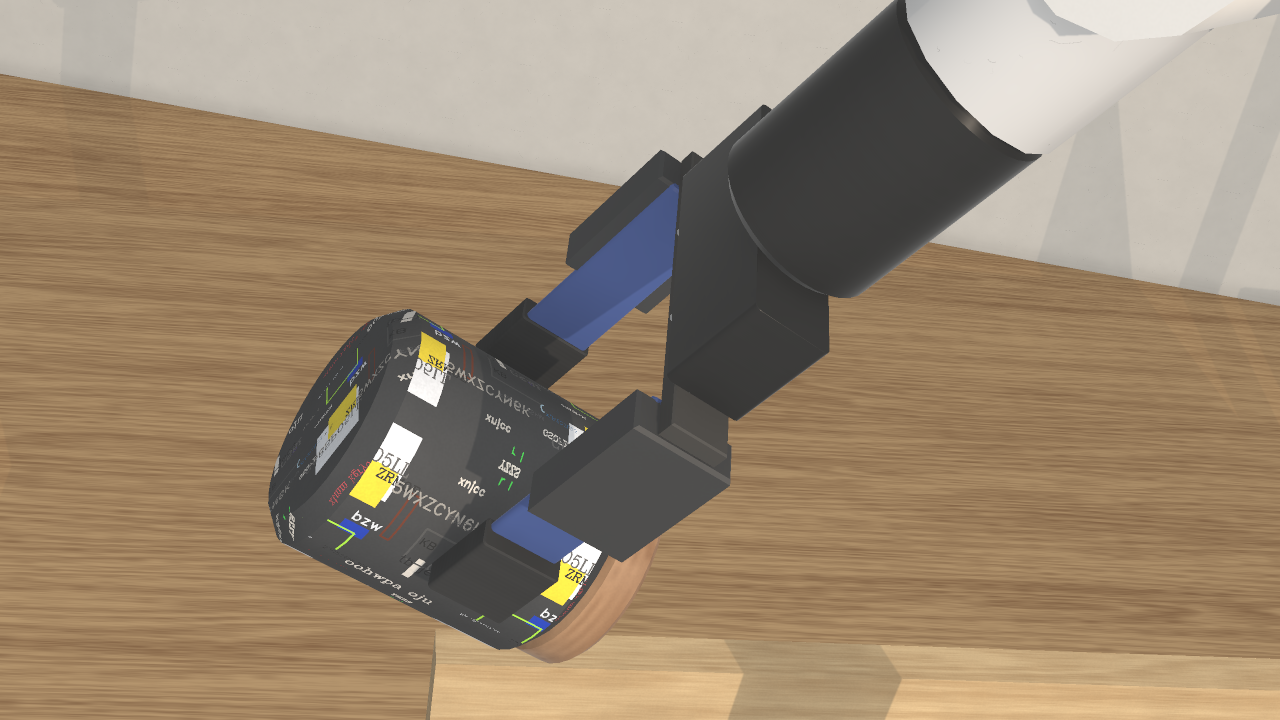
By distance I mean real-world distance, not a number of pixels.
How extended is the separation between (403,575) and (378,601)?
1.894 m

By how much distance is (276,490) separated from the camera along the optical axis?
49.2 cm

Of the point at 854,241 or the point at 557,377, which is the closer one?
the point at 854,241

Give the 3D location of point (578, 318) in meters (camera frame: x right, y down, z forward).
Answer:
(-0.019, -0.013, 0.508)

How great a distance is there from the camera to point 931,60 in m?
0.361

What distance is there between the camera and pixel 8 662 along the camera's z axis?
2.113 metres

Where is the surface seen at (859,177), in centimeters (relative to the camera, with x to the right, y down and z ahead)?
(5.1, -4.3, 37.9)

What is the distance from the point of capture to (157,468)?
2.509 m

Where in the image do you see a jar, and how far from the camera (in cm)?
(435,475), 46.0 cm

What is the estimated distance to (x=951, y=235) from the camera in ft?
11.842

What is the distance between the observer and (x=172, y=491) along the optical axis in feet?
8.091

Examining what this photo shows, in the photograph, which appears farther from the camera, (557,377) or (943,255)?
(943,255)

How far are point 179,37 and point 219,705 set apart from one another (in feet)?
6.310

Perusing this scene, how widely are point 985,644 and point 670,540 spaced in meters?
0.506

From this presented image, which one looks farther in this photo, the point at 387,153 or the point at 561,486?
the point at 387,153

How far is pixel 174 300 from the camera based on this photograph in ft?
9.637

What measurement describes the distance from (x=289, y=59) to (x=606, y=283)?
322.4 cm

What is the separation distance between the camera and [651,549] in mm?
497
